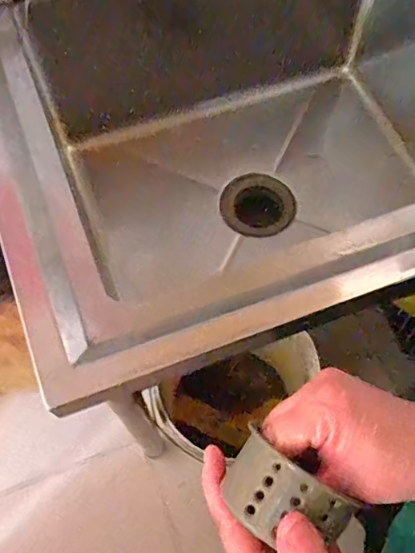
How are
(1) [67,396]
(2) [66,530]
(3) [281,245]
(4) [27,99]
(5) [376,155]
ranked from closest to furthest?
1. (1) [67,396]
2. (4) [27,99]
3. (3) [281,245]
4. (5) [376,155]
5. (2) [66,530]

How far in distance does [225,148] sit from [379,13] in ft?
0.97

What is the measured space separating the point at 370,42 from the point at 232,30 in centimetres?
21.8

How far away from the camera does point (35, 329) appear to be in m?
0.42

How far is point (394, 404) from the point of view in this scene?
271 mm

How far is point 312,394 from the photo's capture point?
0.26 meters

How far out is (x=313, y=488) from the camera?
0.25 metres

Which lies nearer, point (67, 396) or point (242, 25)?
point (67, 396)

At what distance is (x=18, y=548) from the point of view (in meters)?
1.10

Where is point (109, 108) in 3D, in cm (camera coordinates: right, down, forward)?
(-15.0, -25.6, 81.2)

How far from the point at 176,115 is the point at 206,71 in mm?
79

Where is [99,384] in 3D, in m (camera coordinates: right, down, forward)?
(-0.086, 0.087, 0.413)

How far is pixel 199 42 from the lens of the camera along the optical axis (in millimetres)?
776

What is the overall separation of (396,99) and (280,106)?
18.0 cm

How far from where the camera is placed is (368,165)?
841 mm

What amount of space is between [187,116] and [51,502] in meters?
0.89

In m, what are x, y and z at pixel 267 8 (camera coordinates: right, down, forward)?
(0.092, -0.405, 0.808)

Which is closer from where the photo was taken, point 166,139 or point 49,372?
point 49,372

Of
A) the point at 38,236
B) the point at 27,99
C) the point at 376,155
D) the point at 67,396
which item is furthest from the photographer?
the point at 376,155

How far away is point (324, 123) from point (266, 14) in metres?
0.19

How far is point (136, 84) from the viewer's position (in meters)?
0.79

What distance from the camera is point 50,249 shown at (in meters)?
0.47

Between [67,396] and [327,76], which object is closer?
[67,396]
